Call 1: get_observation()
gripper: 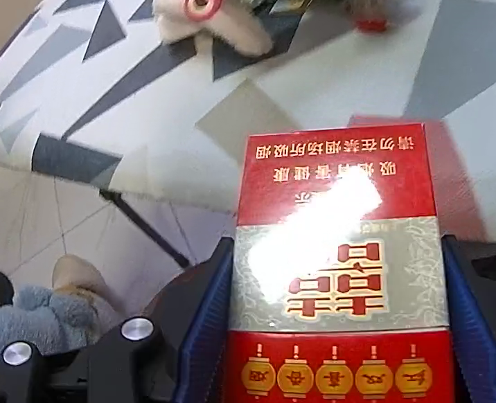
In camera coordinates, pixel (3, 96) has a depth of 43.4 centimeters.
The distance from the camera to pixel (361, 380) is 9.2 centimeters.
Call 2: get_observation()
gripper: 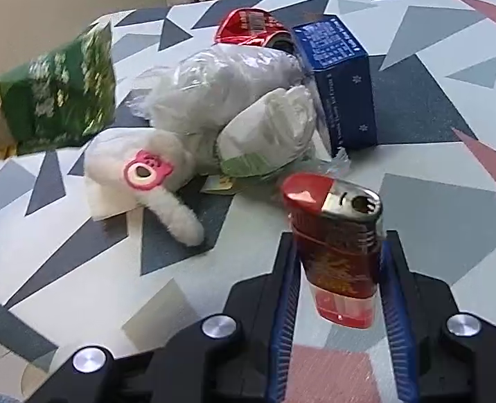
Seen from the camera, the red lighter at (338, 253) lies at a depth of 10.0 centimeters.
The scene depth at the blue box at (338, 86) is 27.4 centimeters.
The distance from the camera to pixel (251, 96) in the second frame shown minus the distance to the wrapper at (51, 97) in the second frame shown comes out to 12.9 centimeters.
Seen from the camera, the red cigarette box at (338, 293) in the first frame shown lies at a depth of 10.3 centimeters.
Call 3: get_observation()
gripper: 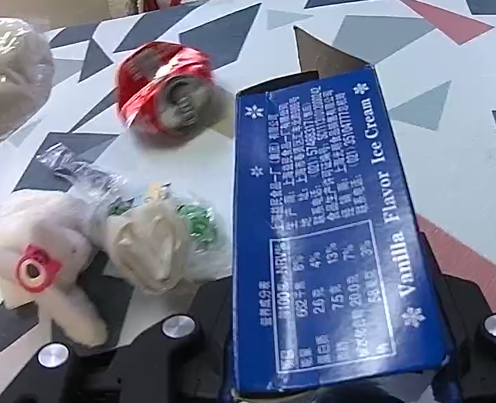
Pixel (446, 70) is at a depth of 31.8 centimeters.
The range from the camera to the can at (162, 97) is 33.7 centimeters.
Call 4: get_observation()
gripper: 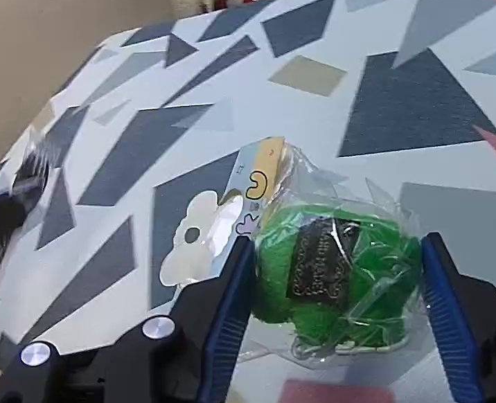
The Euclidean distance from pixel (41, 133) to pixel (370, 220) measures 58.9 centimeters.
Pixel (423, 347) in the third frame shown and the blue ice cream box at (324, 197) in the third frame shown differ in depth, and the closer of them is pixel (423, 347) in the third frame shown.
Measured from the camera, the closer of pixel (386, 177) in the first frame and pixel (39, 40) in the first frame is pixel (386, 177) in the first frame.
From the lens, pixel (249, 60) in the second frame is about 30.7 centimeters away.
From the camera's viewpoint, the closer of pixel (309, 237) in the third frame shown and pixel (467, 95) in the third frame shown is pixel (309, 237) in the third frame shown.
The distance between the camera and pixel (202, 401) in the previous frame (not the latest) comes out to 7.2 centimeters.
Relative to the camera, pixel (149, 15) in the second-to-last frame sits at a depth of 58.7 centimeters.
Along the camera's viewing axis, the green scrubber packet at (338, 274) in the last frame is 11.3 centimeters out.
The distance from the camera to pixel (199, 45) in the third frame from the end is 54.1 centimeters.
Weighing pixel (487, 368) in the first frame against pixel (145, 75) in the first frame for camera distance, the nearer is pixel (487, 368) in the first frame.
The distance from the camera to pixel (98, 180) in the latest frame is 42.7 centimeters.
